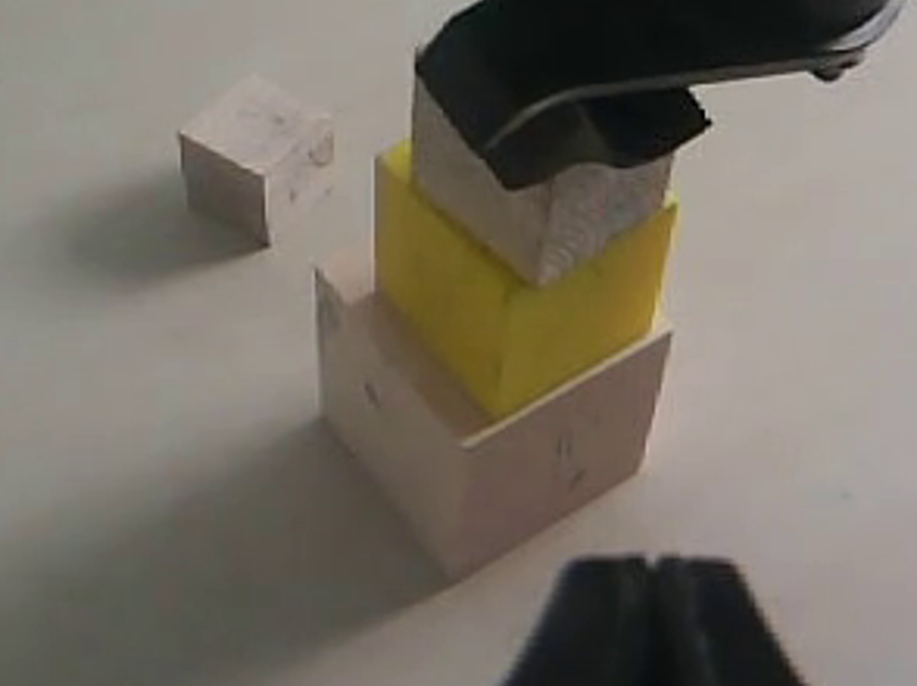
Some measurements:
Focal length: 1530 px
* **the tiny pale wood cube located at (x=257, y=154) span across:** 53mm.
* **range to the tiny pale wood cube located at (x=257, y=154):** 549mm.
